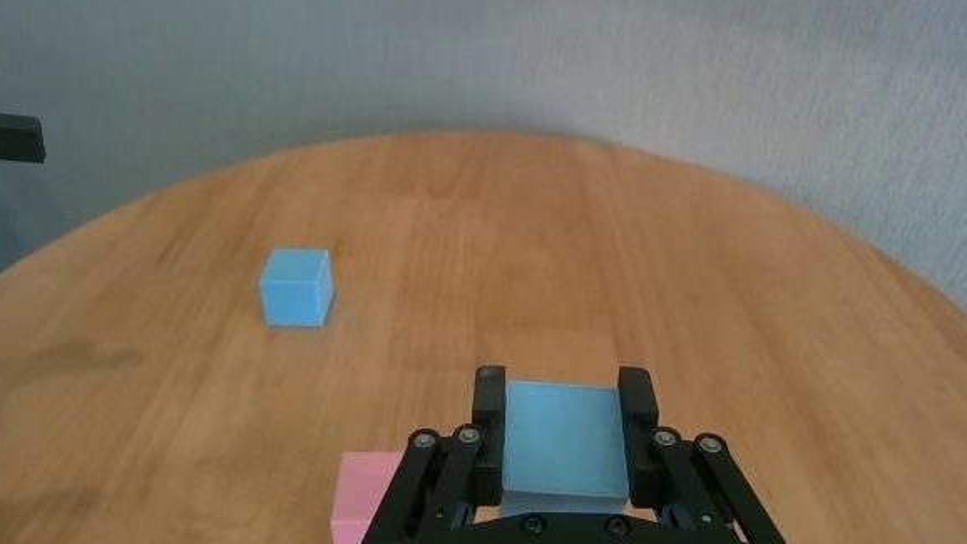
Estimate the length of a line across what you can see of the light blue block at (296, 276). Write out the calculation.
Physical size ≈ 4.3 cm
Endpoints: (296, 248), (296, 327)
Apparent size = 327 − 248 = 79 px
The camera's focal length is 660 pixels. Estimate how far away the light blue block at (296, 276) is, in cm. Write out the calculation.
Distance = focal length × physical size / apparent size = 660 × 4.3 / 79 = 35.9 cm
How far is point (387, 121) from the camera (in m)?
0.679
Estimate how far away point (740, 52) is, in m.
0.487
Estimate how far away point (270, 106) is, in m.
0.747
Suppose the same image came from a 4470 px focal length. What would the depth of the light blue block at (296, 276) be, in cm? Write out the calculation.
Distance = focal length × physical size / apparent size = 4470 × 4.3 / 79 = 243.3 cm
